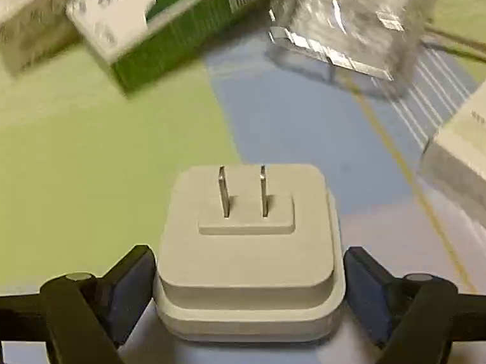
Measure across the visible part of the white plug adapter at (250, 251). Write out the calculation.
Actual size ≈ 5.9 cm
Endpoints: (250, 164), (250, 342)
Apparent size = 342 − 164 = 178 px
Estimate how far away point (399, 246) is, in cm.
19.2
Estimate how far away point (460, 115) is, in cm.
20.3
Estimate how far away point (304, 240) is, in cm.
14.0
